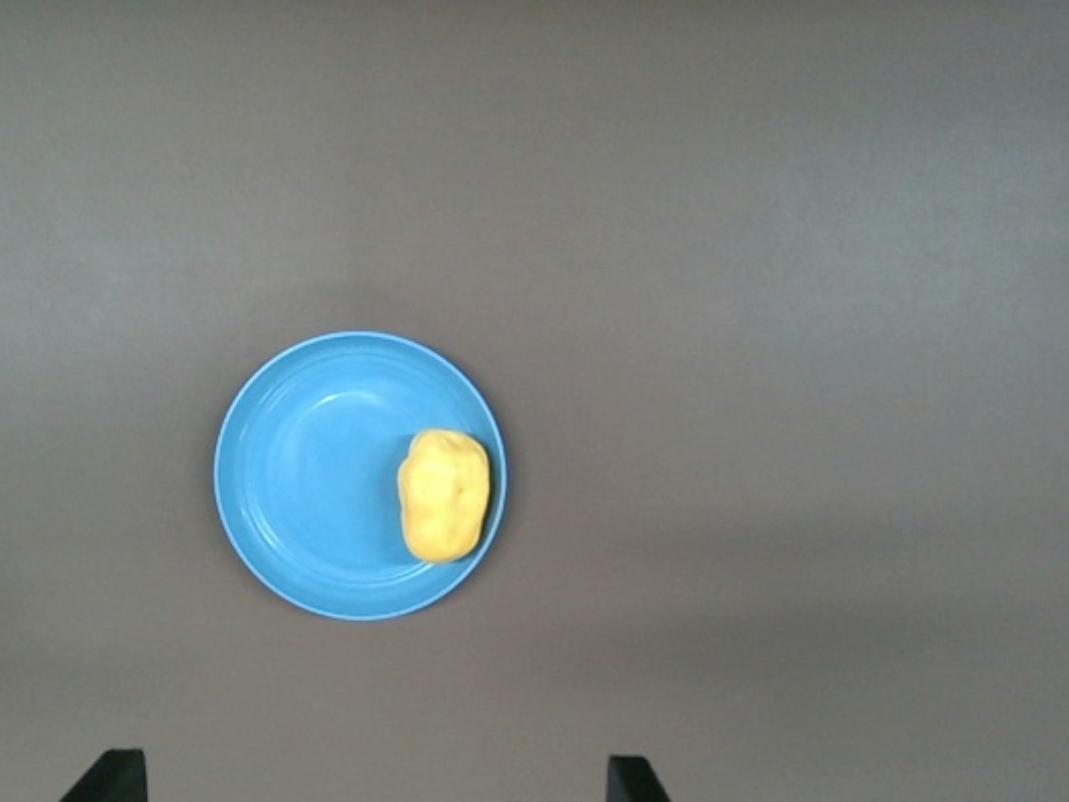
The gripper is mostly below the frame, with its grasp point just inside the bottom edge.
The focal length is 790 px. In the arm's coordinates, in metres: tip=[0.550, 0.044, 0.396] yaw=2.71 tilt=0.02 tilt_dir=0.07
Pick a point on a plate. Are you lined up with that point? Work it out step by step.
Plate: at (316, 435)
Where the gripper would land: (424, 511)
Error right in the picture ≈ -0.076 m
Error up in the picture ≈ 0.049 m
Picture right, in the arm's axes = (cos(yaw), sin(yaw)) = (cos(2.71), sin(2.71)) = (-0.908, 0.418)
Picture up, in the arm's axes = (-sin(yaw), cos(yaw)) = (-0.418, -0.908)
Move = error right · picture right + error up · picture up = -0.076 · (-0.908, 0.418) + 0.049 · (-0.418, -0.908) = (0.049, -0.076) m
New position = tip + move = (0.550, 0.044) + (0.049, -0.076) = (0.599, -0.032) m
Length of the move = √(0.049² + (-0.076)²) = 0.090 m
Lined up (within 0.02 m)? 0.090 ≥ 0.02, so no
